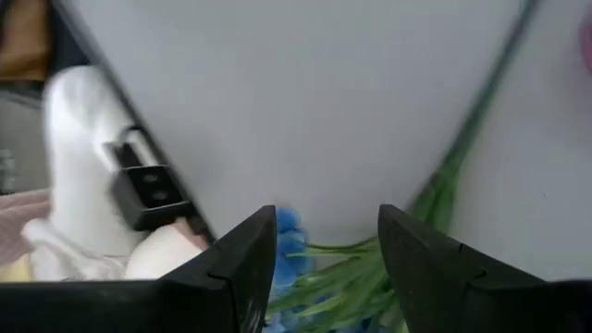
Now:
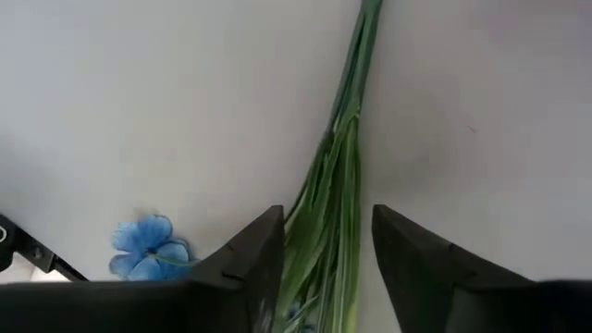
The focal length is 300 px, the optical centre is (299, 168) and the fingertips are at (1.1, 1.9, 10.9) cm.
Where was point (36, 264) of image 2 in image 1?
[192, 227]
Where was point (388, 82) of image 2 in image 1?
[487, 151]
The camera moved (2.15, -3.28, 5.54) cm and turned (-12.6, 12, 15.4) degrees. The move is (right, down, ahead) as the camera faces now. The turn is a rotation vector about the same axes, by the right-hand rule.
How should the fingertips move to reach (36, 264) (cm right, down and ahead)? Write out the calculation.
Match in image 1: (192, 227)
Lens distortion: small
Corrected for the turn = (192, 227) rotated by (12.6, -12, -15.4) degrees = (132, 200)
Disparity in x = 132 - 36 = 96 px
Pixels from centre = 132 - 299 = -167 px
Depth = (focal length · move right - pixels from centre · move ahead) / disparity = (300 · 2.15 - (-167) · 5.54) / 96 = (645 - (-925.18)) / 96 = 1570.18 / 96 = 16.4 cm
Right of the camera ≈ -14.6 cm
Down from the camera ≈ 5.3 cm
From the fingertips = (right, down, depth) - fingertips = (-14.6, 5.3, 16.4) - (1.1, 1.9, 10.9) = (-15.7, 3.4, 5.5) cm
Would the fingertips close on that exact spot? no
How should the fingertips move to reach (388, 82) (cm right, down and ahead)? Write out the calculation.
Match in image 1: (487, 151)
Lens distortion: small
Corrected for the turn = (487, 151) rotated by (12.6, -12, -15.4) degrees = (397, 49)
Disparity in y = 49 - 82 = -33 px
Pixels from centre = 49 - 168 = -119 px
Depth = (focal length · move down - pixels from centre · move ahead) / disparity = (300 · (-3.28) - (-119) · 5.54) / (-33) = (-984 - (-659.26)) / (-33) = -324.74 / (-33) = 9.8 cm
Right of the camera = (x - centre x) · depth / focal length = (388 - 299) · 9.8 / 300 = 2.9 cm
Down from the camera = (y - centre y) · depth / focal length = (82 - 168) · 9.8 / 300 = -2.8 cm
From the fingertips = (right, down, depth) - fingertips = (2.9, -2.8, 9.8) - (1.1, 1.9, 10.9) = (1.8, -4.7, -1.1) cm
Would the fingertips close on that exact spot? no
